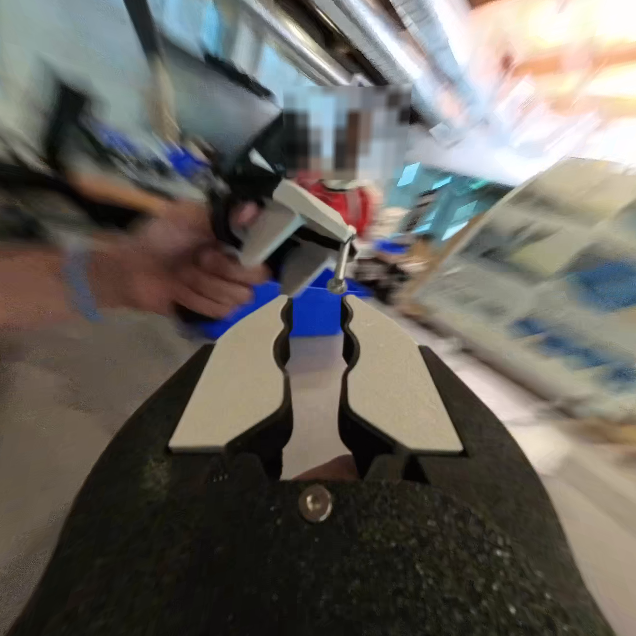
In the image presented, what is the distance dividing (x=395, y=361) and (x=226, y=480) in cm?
5.7

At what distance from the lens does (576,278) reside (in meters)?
0.349

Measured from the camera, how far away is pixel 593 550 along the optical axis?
0.273m

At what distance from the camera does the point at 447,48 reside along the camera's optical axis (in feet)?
9.231

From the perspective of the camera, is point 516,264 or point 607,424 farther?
point 516,264

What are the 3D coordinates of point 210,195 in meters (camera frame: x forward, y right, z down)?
(0.229, -0.092, -0.105)

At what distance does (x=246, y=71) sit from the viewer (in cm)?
394.3

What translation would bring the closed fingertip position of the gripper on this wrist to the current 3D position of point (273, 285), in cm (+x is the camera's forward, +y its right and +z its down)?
(23.2, -6.2, -3.6)

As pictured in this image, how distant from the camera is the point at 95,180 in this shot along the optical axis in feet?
1.833

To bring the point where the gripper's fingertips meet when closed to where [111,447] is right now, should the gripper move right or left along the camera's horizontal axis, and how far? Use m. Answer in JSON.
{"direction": "left", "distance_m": 0.047}

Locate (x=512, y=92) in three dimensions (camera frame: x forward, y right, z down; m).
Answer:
(3.492, 2.551, -2.946)

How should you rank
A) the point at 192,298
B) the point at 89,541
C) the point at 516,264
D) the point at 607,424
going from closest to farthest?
the point at 89,541 → the point at 192,298 → the point at 607,424 → the point at 516,264

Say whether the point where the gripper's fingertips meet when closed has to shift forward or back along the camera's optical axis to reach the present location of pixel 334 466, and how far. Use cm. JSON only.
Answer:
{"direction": "forward", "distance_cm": 9.9}

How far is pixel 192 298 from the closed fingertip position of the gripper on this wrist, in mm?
114

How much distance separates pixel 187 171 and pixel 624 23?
424.1 cm

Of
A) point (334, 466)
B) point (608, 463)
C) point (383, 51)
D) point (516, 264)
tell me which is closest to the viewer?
point (334, 466)

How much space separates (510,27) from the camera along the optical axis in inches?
119.50

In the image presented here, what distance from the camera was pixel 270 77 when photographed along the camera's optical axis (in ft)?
13.517

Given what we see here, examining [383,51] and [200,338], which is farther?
[383,51]

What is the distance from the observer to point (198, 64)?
292.8 cm

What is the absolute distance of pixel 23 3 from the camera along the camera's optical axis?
9.280 feet

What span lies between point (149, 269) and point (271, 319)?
164 millimetres

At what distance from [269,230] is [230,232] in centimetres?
2.9

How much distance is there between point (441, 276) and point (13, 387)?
533 mm

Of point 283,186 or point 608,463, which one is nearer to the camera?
point 283,186

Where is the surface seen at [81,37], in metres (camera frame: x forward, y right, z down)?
(3.143, -2.780, -3.307)

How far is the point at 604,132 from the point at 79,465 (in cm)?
584.9
